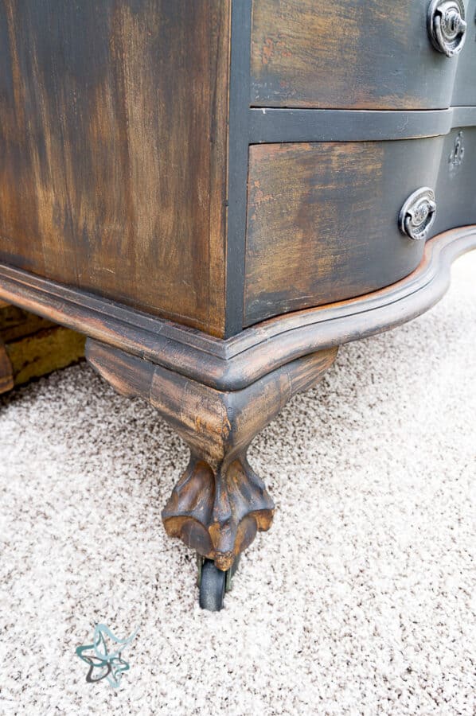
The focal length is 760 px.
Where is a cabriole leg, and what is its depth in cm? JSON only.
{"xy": [215, 450], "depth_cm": 69.7}
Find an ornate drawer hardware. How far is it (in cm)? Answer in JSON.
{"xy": [418, 214], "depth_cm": 83.8}
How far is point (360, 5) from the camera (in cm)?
68.6
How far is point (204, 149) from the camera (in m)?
0.649
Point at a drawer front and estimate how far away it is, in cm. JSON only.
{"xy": [330, 219], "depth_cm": 75.3}
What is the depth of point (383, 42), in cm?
71.7
